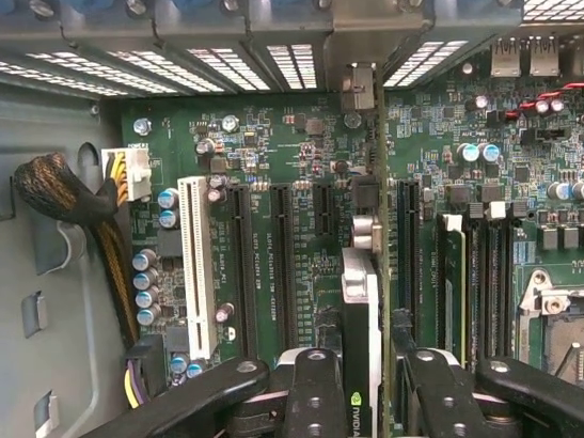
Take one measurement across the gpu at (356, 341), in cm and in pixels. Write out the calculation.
Physical size ≈ 1.2 cm
Opposite edges: (342, 342), (381, 341)
Size in pixels = sqrt((381 - 342)^2 + (342 - 341)^2) = 39 px
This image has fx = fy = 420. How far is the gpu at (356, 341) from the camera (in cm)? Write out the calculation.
Distance = focal length * physical size / size in pixels = 420 * 1.2 / 39 = 12.9 cm
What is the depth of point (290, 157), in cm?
20.4
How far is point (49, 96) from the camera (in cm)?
15.9
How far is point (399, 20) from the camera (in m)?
0.09
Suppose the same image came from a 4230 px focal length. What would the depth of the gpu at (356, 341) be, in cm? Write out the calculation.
Distance = focal length * physical size / size in pixels = 4230 * 1.2 / 39 = 130.2 cm
